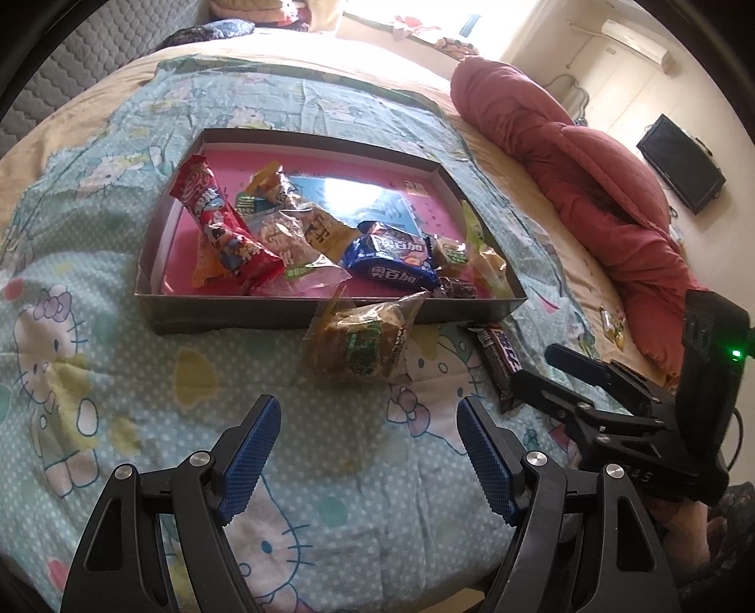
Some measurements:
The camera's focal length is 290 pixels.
From the camera's point of view, which is nearer: the small candy at pixel (386, 254) or the box at pixel (171, 311)?
Answer: The box.
Tell me the width of the small candy at pixel (386, 254) in the real world. Measure in cm. A rough figure will do.
Answer: 6 centimetres.
Measure how far the red candy wrapper at pixel (253, 264) and the box at pixel (171, 311) are from each other. Measure in cm. A rough figure will do.
Answer: 5 centimetres.
